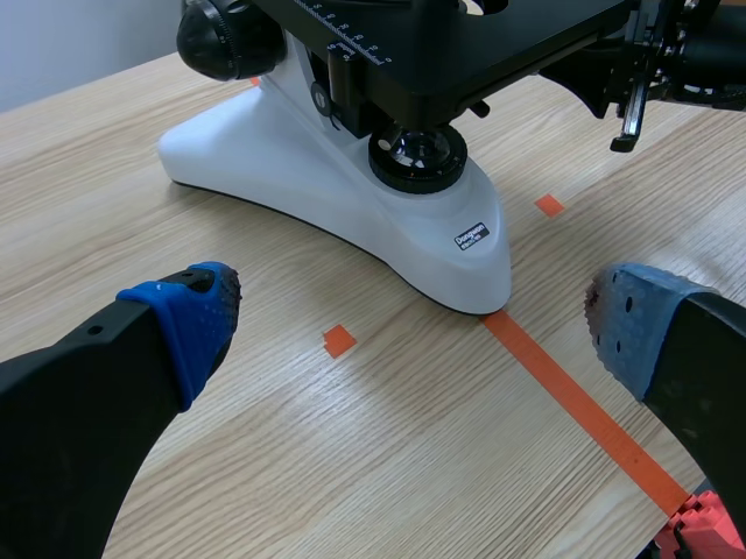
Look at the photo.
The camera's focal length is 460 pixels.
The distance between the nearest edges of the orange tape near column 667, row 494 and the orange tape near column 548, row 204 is 10.9 cm.
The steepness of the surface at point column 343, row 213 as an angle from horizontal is 81 deg.
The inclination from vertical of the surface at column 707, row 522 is 13 deg.
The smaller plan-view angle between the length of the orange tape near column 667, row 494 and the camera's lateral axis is 53 deg.
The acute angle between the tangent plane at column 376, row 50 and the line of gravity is 86 deg.
